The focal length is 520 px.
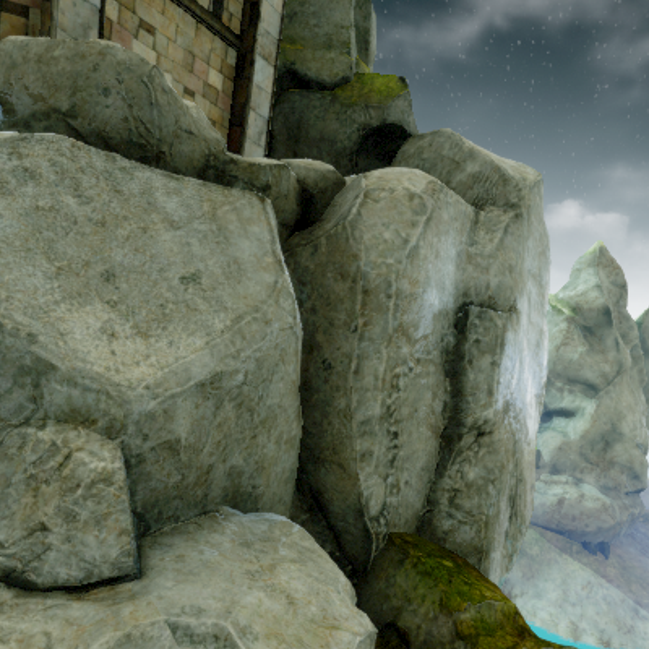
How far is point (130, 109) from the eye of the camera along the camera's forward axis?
7.31 m

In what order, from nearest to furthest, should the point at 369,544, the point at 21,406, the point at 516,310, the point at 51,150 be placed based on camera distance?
the point at 21,406
the point at 51,150
the point at 369,544
the point at 516,310

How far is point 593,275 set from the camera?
56.1 metres

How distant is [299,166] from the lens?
10038 millimetres

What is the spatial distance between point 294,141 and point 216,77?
3.57 meters

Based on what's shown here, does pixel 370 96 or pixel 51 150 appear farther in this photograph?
pixel 370 96

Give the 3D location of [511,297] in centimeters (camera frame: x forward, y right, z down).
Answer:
(1121, 409, -52)

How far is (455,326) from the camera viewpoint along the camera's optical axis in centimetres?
1049

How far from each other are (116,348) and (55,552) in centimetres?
213

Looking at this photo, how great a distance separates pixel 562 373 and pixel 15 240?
55.4 m

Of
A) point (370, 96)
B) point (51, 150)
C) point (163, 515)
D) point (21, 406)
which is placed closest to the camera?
point (21, 406)

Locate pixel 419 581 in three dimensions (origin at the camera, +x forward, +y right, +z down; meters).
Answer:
(7.98, 1.58, 4.27)

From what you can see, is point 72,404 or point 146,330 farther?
point 146,330

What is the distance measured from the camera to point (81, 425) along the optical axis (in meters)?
5.20

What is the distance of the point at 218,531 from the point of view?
19.5 feet

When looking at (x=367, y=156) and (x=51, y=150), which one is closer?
(x=51, y=150)

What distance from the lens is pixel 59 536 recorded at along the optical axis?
4.53 metres

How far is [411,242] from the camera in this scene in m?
8.61

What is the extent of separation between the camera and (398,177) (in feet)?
31.6

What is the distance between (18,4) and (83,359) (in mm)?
6378

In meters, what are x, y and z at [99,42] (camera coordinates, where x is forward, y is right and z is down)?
(7.38, -2.80, -3.46)

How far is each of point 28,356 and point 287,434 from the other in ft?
11.8

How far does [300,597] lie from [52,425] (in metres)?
3.02
